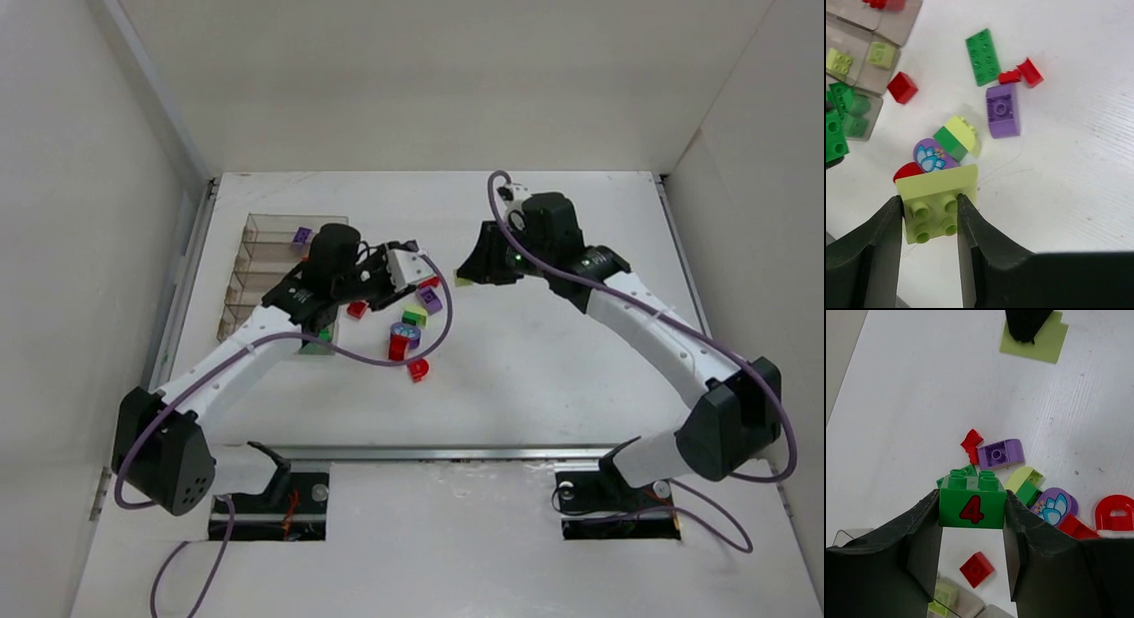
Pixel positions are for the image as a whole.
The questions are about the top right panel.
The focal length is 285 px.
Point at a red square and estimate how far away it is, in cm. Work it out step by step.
Pixel: (902, 88)
Endpoints: (892, 78), (911, 98)
Size in pixels = √((911 − 892)² + (98 − 78)²) = 28 px
Real size ≈ 3.7 cm
Distance = focal length × real size / size in pixels = 285 × 3.7 / 28 = 37.7 cm
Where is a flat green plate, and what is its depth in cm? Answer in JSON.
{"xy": [983, 56], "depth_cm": 34.7}
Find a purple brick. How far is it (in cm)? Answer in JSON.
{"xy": [1003, 109], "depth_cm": 33.0}
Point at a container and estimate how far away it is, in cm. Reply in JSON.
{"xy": [828, 23], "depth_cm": 50.3}
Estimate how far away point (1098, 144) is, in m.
0.292
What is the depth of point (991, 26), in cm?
35.1
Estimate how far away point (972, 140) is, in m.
0.323
